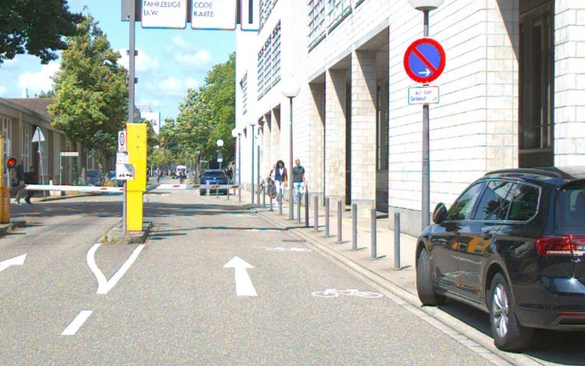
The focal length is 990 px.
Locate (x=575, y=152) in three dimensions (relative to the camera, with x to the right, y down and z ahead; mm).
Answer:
(3642, -372, 13102)

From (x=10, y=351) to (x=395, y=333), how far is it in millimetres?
3676

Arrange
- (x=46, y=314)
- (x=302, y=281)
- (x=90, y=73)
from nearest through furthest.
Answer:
(x=46, y=314) < (x=302, y=281) < (x=90, y=73)

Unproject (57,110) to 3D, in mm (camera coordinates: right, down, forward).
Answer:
(-14102, -4149, 58368)

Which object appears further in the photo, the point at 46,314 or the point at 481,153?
the point at 481,153

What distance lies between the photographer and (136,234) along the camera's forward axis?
20.2 m

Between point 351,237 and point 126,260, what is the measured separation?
6749mm

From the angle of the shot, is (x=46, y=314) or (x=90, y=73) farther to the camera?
(x=90, y=73)

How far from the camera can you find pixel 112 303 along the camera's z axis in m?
10.9

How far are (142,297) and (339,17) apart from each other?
73.9 ft

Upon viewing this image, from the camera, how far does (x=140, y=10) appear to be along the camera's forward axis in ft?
73.6

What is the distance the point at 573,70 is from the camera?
521 inches

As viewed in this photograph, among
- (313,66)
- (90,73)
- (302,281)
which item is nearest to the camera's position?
(302,281)

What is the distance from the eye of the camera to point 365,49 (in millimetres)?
29236

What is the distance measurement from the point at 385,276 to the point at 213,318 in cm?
444

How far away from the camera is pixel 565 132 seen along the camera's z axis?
1345cm

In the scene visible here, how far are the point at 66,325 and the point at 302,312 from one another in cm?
258

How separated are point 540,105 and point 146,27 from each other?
379 inches

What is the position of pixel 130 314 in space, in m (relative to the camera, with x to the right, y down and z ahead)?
(-1.69, 1.30, 10.20)

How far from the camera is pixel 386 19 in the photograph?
983 inches

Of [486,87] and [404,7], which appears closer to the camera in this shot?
[486,87]

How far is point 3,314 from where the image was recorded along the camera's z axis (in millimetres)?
9943

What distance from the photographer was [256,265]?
51.1ft
